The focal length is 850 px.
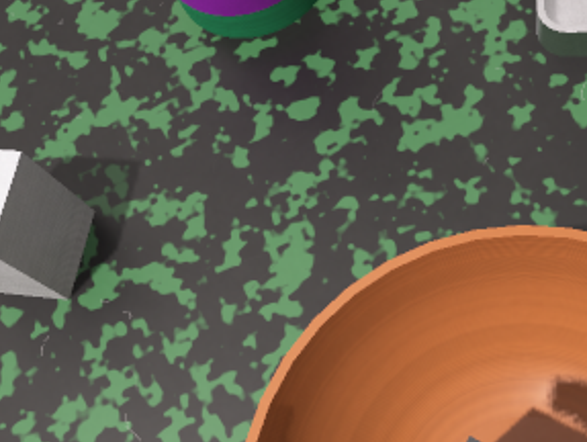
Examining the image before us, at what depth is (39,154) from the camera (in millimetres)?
357

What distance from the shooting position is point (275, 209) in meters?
0.319

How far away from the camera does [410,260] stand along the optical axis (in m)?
0.242

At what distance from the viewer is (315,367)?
24.9 cm

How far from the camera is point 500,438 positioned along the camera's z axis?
10.29 inches

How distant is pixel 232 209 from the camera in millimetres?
324
